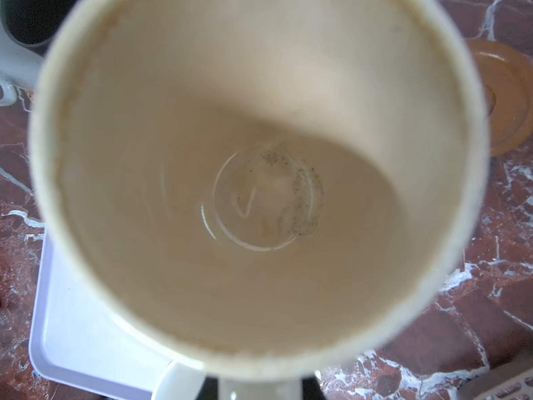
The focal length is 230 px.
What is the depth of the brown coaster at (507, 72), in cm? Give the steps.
Real size: about 9.1 cm
Edges: (500, 43), (521, 143)
Size in the image = sqrt((521 - 500)^2 + (143 - 43)^2) = 102 px
Depth = focal length * real size / size in the image = 230 * 9.1 / 102 = 20.5 cm
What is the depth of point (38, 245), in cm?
31.4
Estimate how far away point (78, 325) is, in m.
0.29
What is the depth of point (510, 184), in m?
0.22
